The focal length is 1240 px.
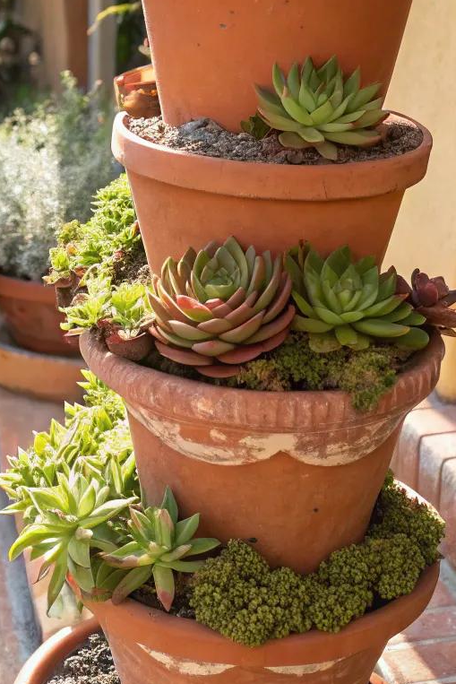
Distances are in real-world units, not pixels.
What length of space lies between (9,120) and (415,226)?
5.70 feet

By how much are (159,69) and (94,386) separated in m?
0.68

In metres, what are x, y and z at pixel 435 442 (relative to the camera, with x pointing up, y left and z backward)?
(-0.20, -0.42, -2.54)

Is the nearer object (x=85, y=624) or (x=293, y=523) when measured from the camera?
(x=293, y=523)

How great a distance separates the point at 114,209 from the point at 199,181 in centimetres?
51

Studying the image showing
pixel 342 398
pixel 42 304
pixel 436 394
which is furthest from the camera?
pixel 42 304

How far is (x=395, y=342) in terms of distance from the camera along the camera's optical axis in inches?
64.4

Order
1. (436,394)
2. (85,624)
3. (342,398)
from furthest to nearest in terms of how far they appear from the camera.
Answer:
(436,394)
(85,624)
(342,398)

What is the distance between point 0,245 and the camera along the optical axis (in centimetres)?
345

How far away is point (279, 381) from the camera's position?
1572mm

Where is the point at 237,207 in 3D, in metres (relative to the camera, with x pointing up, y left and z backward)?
(0.17, -0.01, -1.56)

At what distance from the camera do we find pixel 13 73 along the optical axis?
20.3ft

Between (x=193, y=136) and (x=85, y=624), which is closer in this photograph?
(x=193, y=136)

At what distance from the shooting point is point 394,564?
178 cm

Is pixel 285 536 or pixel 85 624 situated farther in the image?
pixel 85 624

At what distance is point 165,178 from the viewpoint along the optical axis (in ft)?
5.13

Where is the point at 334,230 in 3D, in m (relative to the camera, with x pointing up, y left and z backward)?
(0.14, -0.14, -1.59)

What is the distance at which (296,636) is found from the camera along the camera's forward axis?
1.67 m

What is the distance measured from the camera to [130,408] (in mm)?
1722

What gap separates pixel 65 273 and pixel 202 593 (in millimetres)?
602

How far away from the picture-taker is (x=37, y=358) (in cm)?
340

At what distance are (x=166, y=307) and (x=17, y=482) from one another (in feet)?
1.44

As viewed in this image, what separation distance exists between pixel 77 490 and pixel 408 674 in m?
0.77
